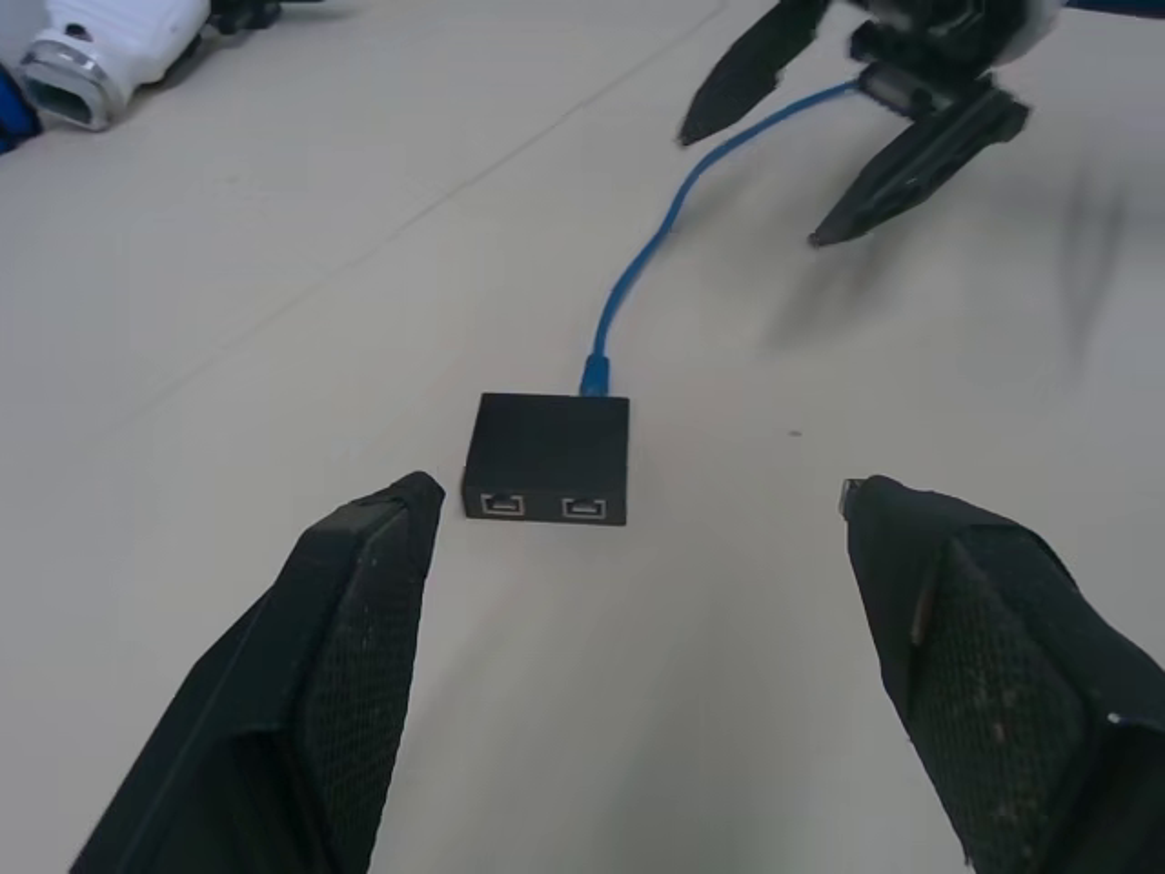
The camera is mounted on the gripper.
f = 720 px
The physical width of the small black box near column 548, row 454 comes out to 5.4 centimetres.
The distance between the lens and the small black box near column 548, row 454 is 24.2 centimetres.
